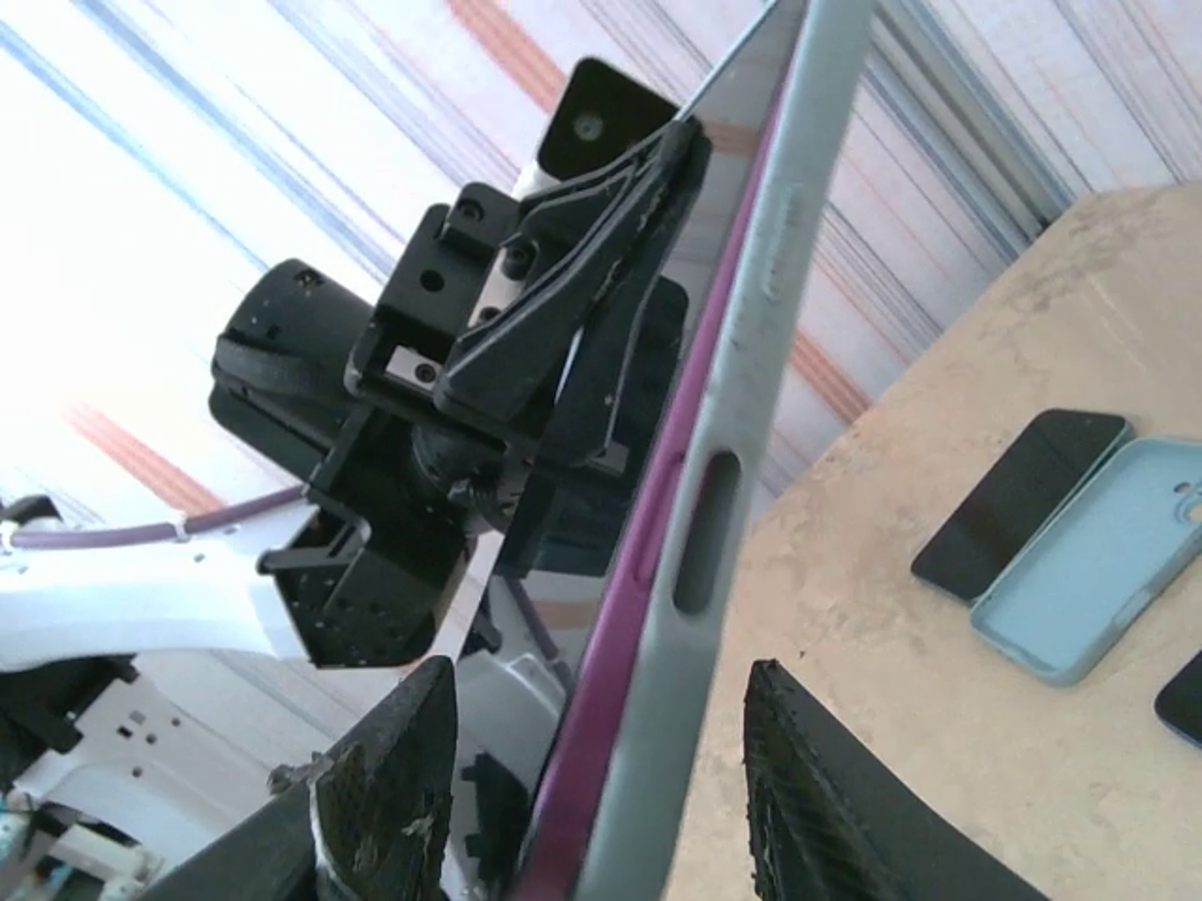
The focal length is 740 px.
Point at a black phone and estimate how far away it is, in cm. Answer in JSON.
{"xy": [1062, 445], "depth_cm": 46.4}
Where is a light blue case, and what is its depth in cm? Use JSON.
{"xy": [1124, 535], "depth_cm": 39.0}
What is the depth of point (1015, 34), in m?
0.592
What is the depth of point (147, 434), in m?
0.705
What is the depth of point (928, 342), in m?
0.763
